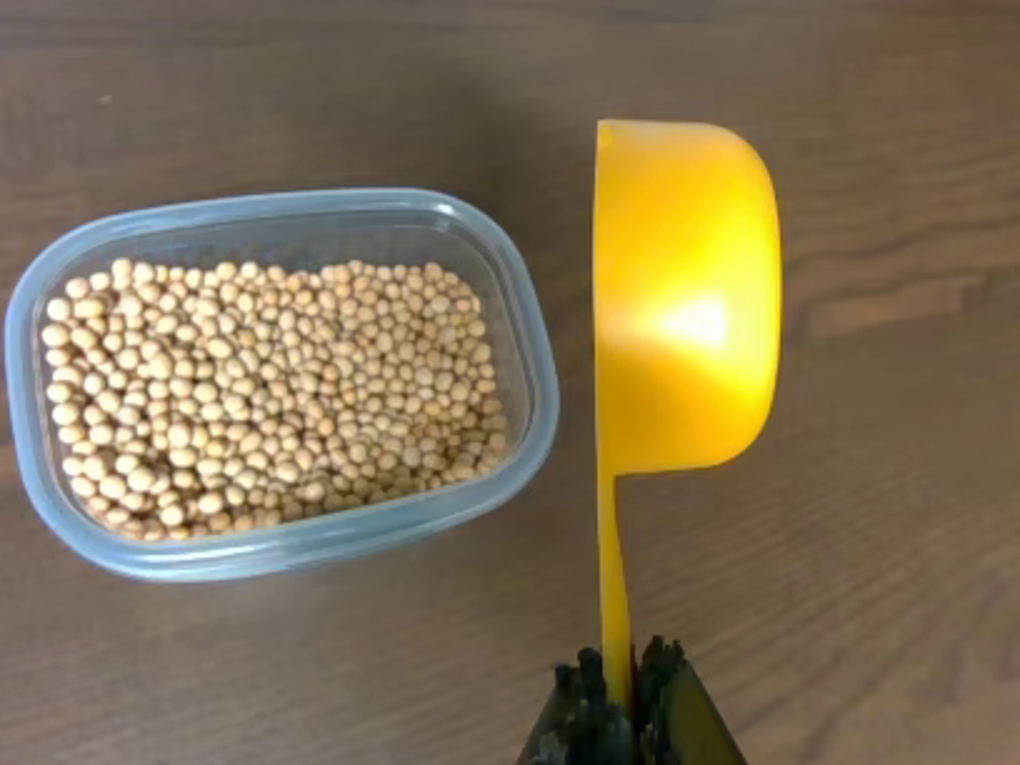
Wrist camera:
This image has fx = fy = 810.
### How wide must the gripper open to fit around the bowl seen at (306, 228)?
15.9 cm

